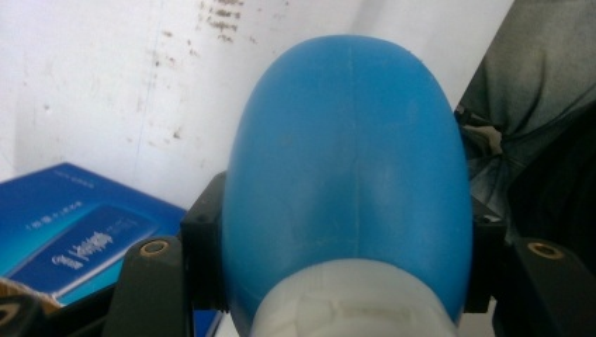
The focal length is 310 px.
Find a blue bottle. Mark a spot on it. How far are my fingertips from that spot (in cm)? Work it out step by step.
Where the fingertips would meet: pixel (324, 189), depth ≈ 11.4 cm
Blue bottle: pixel (349, 190), depth ≈ 6.7 cm
Forward = object depth - fingertip depth = 6.7 - 11.4 = -4.7 cm
Right of the fingertips ≈ 0.2 cm
Down from the fingertips ≈ -0.3 cm
Distance = sqrt(forward^2 + right^2 + down^2) = sqrt((-4.7)^2 + 0.2^2 + (-0.3)^2) = 4.7 cm
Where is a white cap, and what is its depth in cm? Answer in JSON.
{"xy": [349, 298], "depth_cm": 5.4}
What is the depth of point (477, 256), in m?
0.08
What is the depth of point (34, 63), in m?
0.33
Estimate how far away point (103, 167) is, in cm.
35.9
